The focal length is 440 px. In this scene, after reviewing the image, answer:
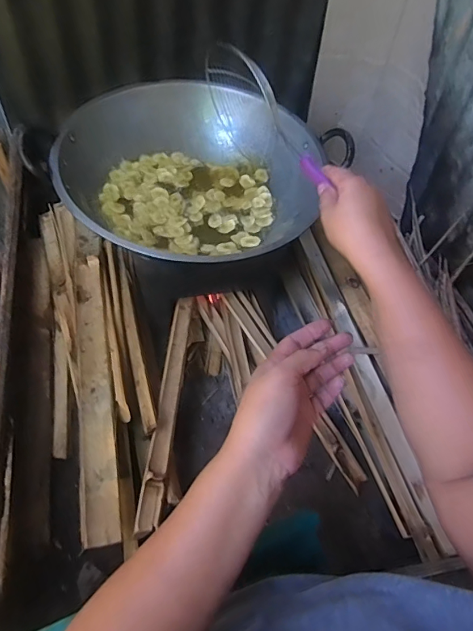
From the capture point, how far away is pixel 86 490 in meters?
0.58

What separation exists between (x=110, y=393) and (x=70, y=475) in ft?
0.45

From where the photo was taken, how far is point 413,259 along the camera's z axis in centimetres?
86.9

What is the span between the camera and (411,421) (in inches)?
16.60

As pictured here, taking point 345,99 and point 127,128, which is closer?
point 127,128

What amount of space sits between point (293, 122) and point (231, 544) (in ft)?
2.12

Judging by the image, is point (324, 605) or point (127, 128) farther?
point (127, 128)

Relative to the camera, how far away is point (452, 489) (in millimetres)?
394

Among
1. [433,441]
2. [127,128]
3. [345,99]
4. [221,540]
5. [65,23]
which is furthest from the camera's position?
[345,99]

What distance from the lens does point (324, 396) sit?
0.41 meters

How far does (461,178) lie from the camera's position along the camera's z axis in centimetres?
81.6

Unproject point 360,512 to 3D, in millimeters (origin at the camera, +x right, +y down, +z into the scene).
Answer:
(193, 307, 690)

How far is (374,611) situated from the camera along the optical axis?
0.31m

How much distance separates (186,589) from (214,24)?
0.96m

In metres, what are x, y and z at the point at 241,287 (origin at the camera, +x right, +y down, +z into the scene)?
(0.009, -0.053, 0.848)

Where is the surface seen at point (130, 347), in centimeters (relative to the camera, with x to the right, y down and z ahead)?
(-17.2, 5.2, 72.0)

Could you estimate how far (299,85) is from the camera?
98.6 cm

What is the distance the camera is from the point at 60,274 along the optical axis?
2.686 feet

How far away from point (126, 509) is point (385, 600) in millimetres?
401

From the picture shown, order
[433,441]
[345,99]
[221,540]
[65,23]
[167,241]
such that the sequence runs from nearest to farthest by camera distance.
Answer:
1. [221,540]
2. [433,441]
3. [167,241]
4. [65,23]
5. [345,99]

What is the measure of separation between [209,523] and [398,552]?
47.5 centimetres

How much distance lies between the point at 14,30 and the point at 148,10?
0.25 m

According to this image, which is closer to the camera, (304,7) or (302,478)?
(302,478)
